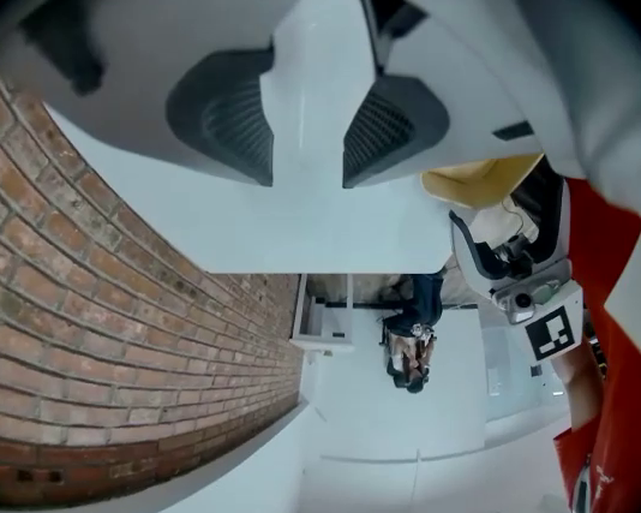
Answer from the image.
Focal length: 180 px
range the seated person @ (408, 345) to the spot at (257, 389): 1.6m
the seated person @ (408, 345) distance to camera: 1.7m
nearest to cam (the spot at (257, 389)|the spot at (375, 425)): the spot at (257, 389)
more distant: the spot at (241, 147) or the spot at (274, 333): the spot at (274, 333)
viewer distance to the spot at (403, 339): 1.8m
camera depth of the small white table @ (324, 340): 1.6m
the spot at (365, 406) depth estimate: 1.8m
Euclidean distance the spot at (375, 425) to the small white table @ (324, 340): 1.5m
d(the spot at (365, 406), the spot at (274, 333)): 1.7m
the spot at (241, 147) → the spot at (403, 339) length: 2.1m
